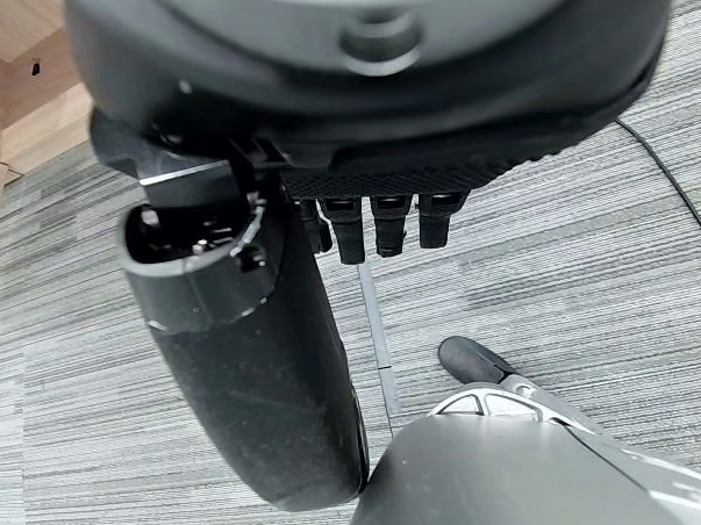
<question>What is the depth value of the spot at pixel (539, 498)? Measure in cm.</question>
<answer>~8.2 cm</answer>
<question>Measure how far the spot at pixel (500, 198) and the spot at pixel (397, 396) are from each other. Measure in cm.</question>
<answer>~38.0 cm</answer>
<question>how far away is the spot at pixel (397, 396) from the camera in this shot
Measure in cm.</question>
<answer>~59.4 cm</answer>
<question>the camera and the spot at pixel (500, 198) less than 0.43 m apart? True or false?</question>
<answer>False</answer>
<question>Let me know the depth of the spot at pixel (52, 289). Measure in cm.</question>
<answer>~96.1 cm</answer>
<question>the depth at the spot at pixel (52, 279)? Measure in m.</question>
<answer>~0.968 m</answer>
